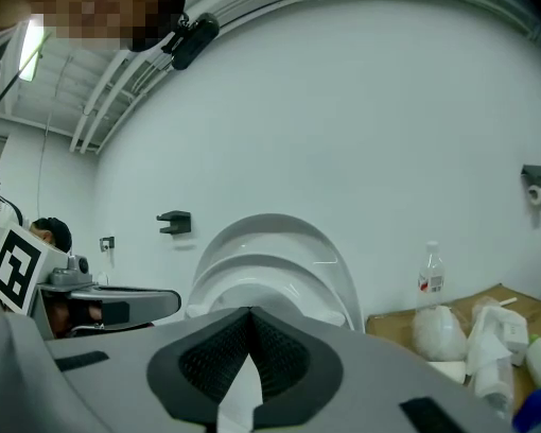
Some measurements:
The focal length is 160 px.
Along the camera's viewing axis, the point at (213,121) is 0.77 m out.
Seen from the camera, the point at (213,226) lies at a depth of 0.68 m.
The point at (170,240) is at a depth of 0.78 m.
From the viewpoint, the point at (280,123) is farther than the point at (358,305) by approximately 0.40 m.
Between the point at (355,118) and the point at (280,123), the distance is 0.30 m.
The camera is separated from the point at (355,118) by 0.53 m.
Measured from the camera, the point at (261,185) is 0.62 m away.
